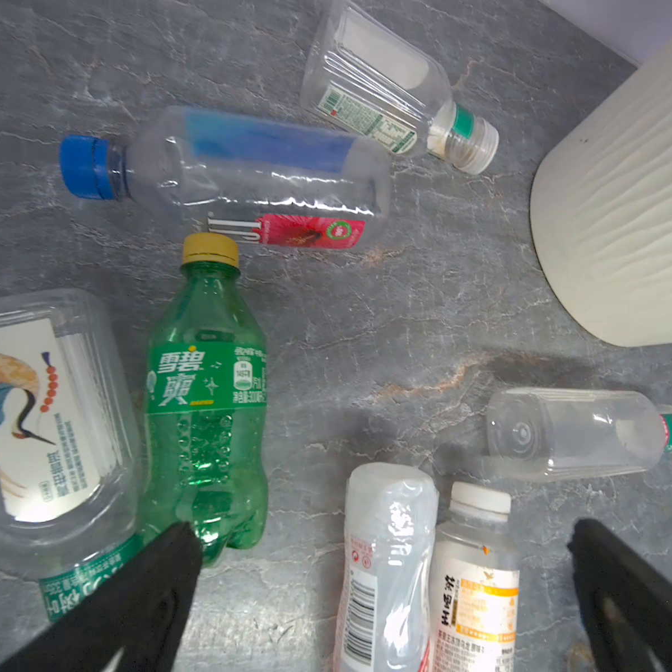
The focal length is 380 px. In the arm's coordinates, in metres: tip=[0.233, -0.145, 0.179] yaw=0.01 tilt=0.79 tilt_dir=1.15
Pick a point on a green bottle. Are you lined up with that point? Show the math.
Green bottle: pixel (207, 486)
Where the gripper would land if lowered straight down: (268, 476)
Offset right in the image ≈ -0.038 m
Offset up in the image ≈ 0.002 m
Image right, in the arm's axes = (cos(yaw), sin(yaw)) = (cos(0.01), sin(0.01)) = (1.000, 0.010)
Image up, in the arm's axes = (-sin(yaw), cos(yaw)) = (-0.010, 1.000)
Move = offset right × image right + offset up × image up = -0.038 × (1.000, 0.010) + 0.002 × (-0.010, 1.000) = (-0.038, 0.002) m
Goal = tip + move = (0.233, -0.145) + (-0.038, 0.002) = (0.195, -0.143) m
Length of the move = √((-0.038)² + 0.002²) = 0.038 m
Lined up (within 0.02 m)? 0.038 ≥ 0.02, so no
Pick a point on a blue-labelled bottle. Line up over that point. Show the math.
Blue-labelled bottle: pixel (259, 180)
Where the gripper would land if lowered straight down: (268, 476)
Offset right in the image ≈ -0.024 m
Offset up in the image ≈ 0.154 m
Image right, in the arm's axes = (cos(yaw), sin(yaw)) = (cos(0.01), sin(0.01)) = (1.000, 0.010)
Image up, in the arm's axes = (-sin(yaw), cos(yaw)) = (-0.010, 1.000)
Move = offset right × image right + offset up × image up = -0.024 × (1.000, 0.010) + 0.154 × (-0.010, 1.000) = (-0.026, 0.154) m
Goal = tip + move = (0.233, -0.145) + (-0.026, 0.154) = (0.207, 0.009) m
Length of the move = √((-0.026)² + 0.154²) = 0.156 m
Lined up to begin with (within 0.02 m)? 0.156 ≥ 0.02, so no
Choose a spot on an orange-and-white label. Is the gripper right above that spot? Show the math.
Orange-and-white label: pixel (472, 591)
Where the gripper would land if lowered straight down: (268, 476)
Offset right in the image ≈ 0.114 m
Offset up in the image ≈ -0.062 m
Image right, in the arm's axes = (cos(yaw), sin(yaw)) = (cos(0.01), sin(0.01)) = (1.000, 0.010)
Image up, in the arm's axes = (-sin(yaw), cos(yaw)) = (-0.010, 1.000)
Move = offset right × image right + offset up × image up = 0.114 × (1.000, 0.010) + (-0.062) × (-0.010, 1.000) = (0.115, -0.061) m
Goal = tip + move = (0.233, -0.145) + (0.115, -0.061) = (0.348, -0.206) m
Length of the move = √(0.115² + (-0.061)²) = 0.130 m
Lined up (within 0.02 m)? 0.130 ≥ 0.02, so no
